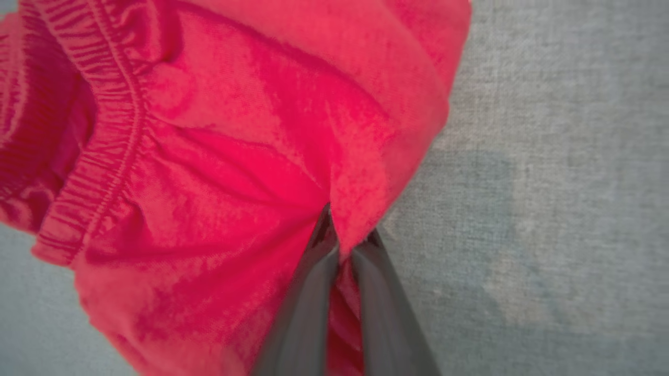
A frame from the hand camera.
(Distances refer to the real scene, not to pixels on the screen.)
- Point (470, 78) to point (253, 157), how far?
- Close to 9cm.
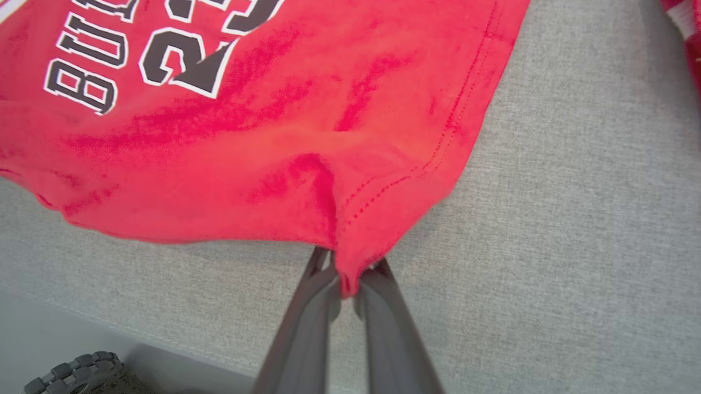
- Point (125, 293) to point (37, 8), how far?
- Close to 21cm.
